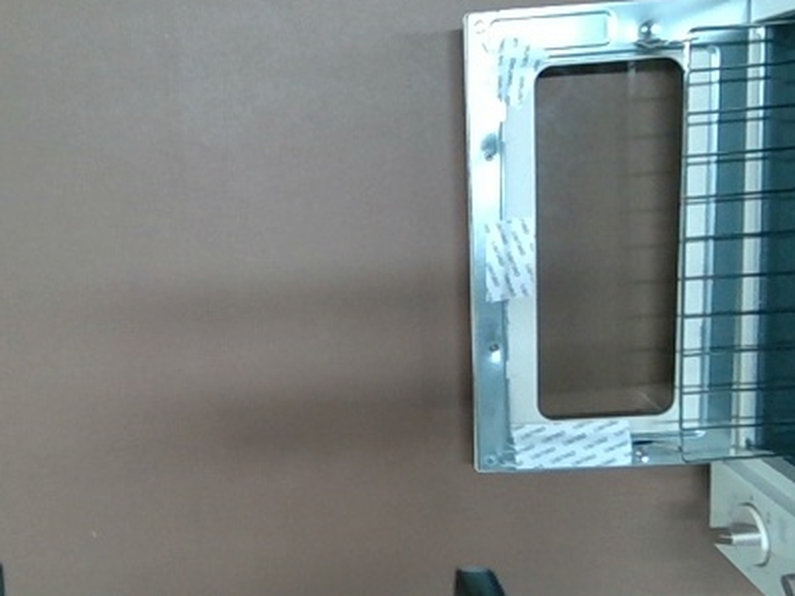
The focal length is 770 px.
Input: how much do i slide the jaws over and up or down so they're lined up on the oven at (696, 164)
A rough figure will do.
Output: You'd go 253 mm right and 99 mm up.
Input: Would the oven at (696, 164) remain out ahead of the end effector after it moves 200 mm forward? True or false?
Output: true
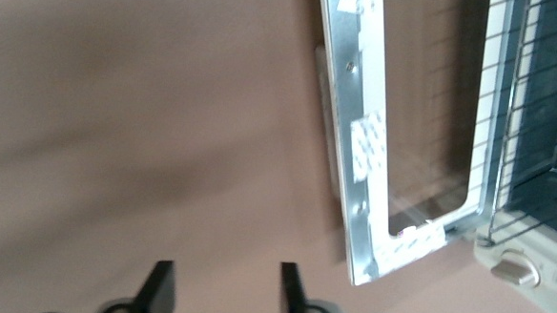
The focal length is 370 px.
Input: how much do i slide the jaws over and up or down so they're lined up on the oven at (437, 61)
A rough figure will do.
Output: You'd go 164 mm right and 107 mm up.
Input: Would the oven at (437, 61) remain out ahead of the end effector after it moves 80 mm forward? True or false?
Output: true
